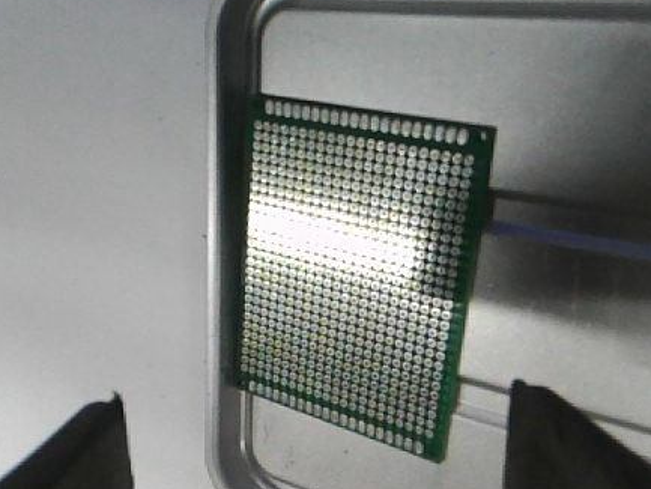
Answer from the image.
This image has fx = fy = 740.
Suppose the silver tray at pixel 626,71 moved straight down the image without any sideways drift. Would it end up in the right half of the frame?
yes

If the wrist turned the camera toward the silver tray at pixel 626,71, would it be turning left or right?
right

